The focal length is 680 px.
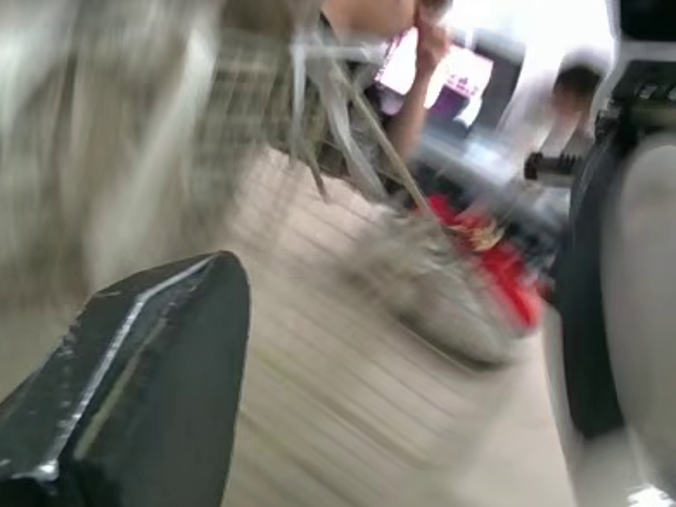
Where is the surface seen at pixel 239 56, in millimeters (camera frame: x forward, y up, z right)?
(256, 74, -36)

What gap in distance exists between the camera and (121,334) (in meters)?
0.070

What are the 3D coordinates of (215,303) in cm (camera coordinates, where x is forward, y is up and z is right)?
(8.4, -0.6, -1.4)

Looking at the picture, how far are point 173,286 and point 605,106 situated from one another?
0.689 ft

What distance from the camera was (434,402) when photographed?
448 millimetres

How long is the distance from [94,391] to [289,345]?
1.230 ft

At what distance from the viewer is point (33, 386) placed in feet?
0.214

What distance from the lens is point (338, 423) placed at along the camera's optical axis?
381mm

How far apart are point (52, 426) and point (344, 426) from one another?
0.331 m

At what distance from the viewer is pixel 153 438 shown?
0.214ft

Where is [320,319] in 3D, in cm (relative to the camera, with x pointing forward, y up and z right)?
(48.5, -4.5, -1.1)

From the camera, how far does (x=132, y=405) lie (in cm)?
6.3

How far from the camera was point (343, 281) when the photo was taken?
0.554m

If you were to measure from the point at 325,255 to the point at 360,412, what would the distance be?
0.206 metres

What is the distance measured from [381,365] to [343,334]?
37 mm

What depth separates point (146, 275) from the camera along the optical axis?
0.275 feet

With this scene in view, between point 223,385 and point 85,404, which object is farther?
point 223,385

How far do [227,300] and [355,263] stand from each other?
1.659 feet

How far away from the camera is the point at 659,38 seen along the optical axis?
247mm
